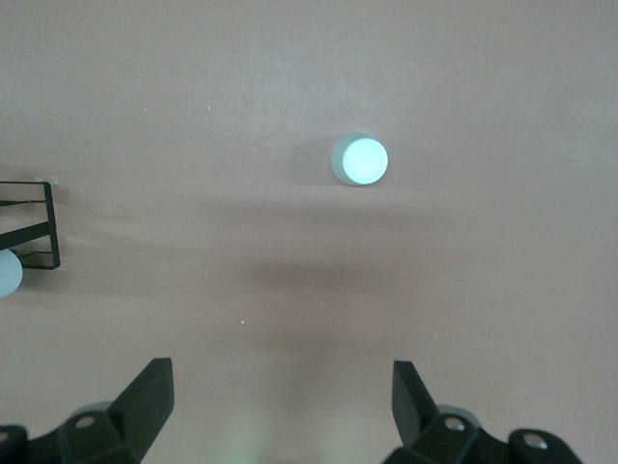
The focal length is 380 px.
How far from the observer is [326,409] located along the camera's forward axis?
0.64m

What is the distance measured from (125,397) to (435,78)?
0.54 m

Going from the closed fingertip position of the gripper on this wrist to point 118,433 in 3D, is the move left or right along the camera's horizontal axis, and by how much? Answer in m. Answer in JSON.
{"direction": "left", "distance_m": 0.047}

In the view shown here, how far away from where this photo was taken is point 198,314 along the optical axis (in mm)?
597

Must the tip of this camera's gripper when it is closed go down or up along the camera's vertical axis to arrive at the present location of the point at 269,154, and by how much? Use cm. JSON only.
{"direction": "up", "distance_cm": 17.4}

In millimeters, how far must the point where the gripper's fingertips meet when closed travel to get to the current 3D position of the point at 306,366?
486

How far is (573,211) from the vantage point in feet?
1.86

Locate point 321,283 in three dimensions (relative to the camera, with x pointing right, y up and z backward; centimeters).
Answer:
(1.5, -7.9, -58.8)

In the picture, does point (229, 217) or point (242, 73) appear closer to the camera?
point (242, 73)

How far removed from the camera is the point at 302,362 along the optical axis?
620 millimetres

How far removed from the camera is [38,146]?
1.746 ft

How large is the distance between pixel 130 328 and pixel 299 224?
32.3cm

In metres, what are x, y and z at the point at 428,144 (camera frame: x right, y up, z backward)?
(0.170, 0.129, -0.541)

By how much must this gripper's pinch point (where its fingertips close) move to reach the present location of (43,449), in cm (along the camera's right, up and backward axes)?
(-6.3, 0.0, 6.1)

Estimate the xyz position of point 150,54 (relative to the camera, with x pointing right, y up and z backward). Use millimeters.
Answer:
(-220, 244, -506)

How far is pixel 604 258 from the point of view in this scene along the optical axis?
58.6 centimetres

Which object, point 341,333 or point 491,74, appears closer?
point 491,74

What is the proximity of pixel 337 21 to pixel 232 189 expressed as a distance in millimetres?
273

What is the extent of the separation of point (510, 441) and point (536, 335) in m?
0.62

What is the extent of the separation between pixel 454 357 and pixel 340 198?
0.33 meters

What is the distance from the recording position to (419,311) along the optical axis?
1.976ft

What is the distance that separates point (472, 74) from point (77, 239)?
628 millimetres

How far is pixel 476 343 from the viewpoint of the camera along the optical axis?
0.62 m

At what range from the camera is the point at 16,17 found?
49.4 cm
